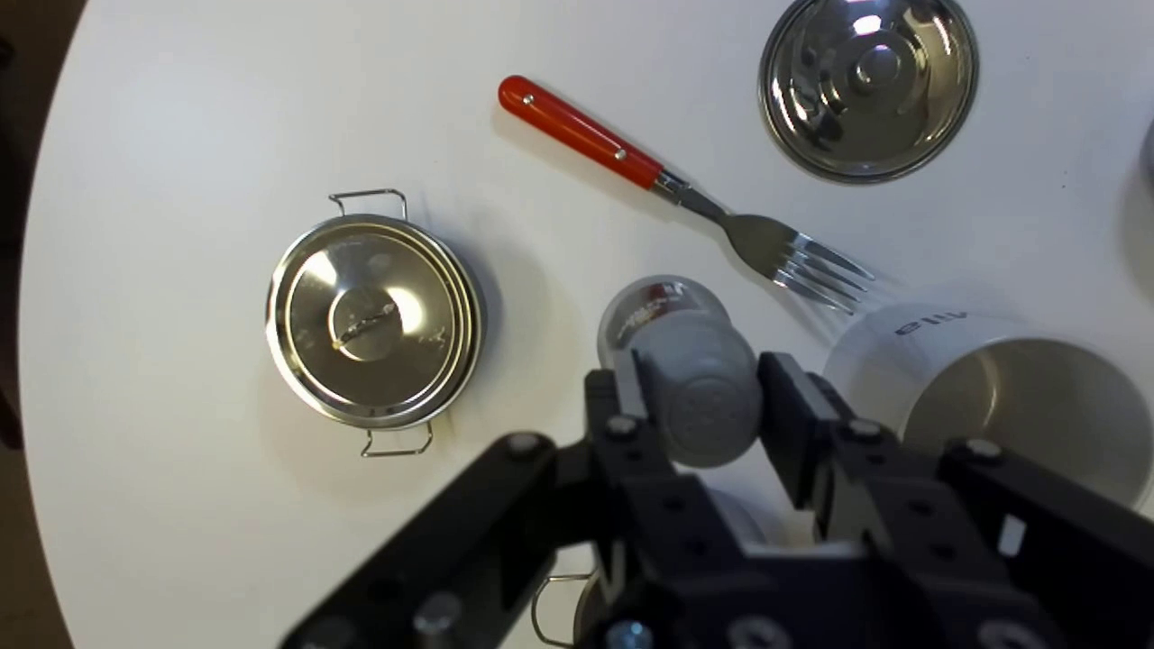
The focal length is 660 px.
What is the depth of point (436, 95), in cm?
32.6
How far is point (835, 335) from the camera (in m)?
0.315
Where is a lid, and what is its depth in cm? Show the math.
Location: (867, 77)
Opposite edges: (759, 91), (973, 91)
Apparent size = 973 - 759 = 214 px
True size: about 9.1 cm
Depth = focal length * true size / apparent size = 660 * 9.1 / 214 = 28.1 cm
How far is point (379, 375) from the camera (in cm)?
31.3
